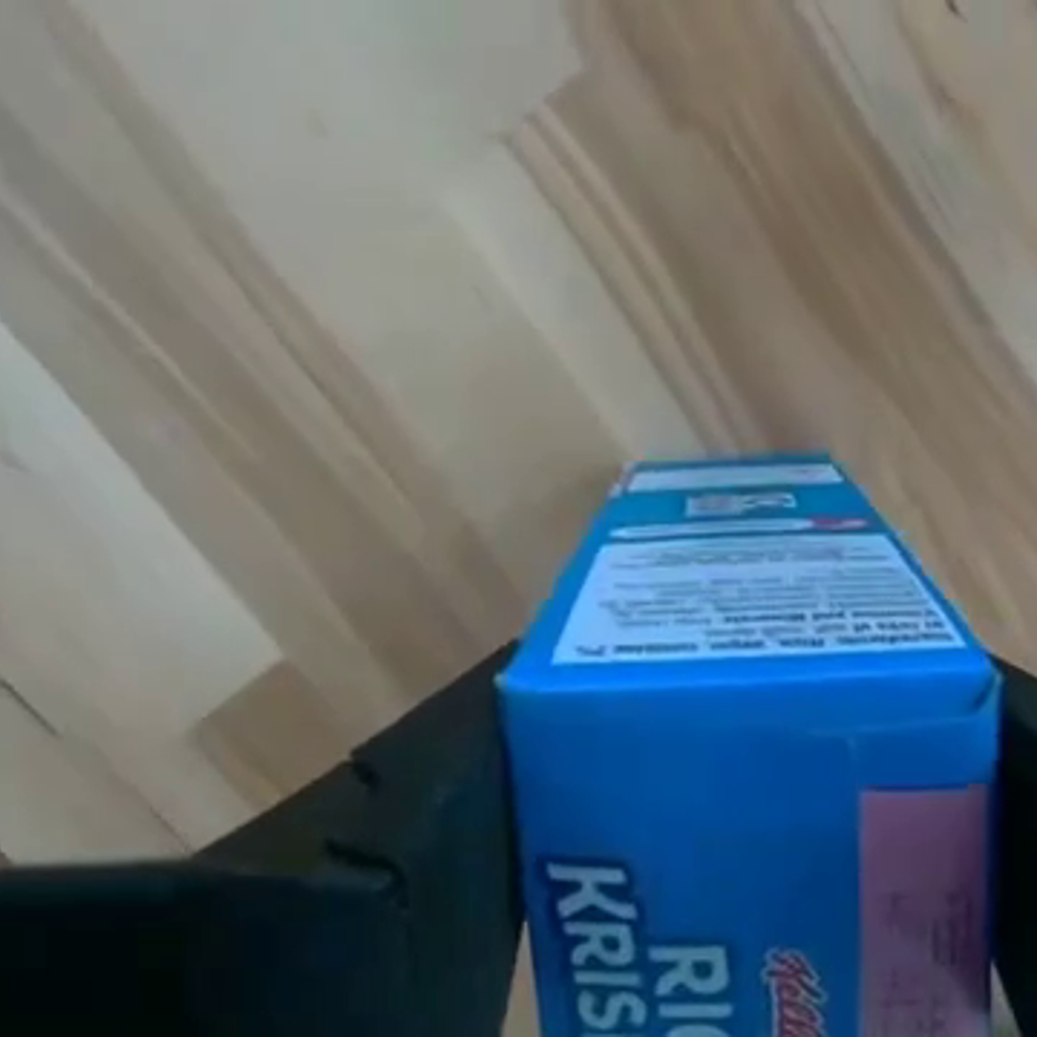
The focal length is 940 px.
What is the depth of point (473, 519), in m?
0.20
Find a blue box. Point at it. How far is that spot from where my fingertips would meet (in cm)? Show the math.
Where the fingertips would meet: at (751, 677), depth ≈ 10.9 cm
Blue box: at (750, 678), depth ≈ 7.8 cm
Forward = object depth - fingertip depth = 7.8 - 10.9 = -3.1 cm
Right of the fingertips ≈ -0.3 cm
Down from the fingertips ≈ -0.5 cm
Distance = √(forward² + right² + down²) = √((-3.1)² + (-0.3)² + (-0.5)²) = 3.2 cm
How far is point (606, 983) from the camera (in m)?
0.09
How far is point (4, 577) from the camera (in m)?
0.21
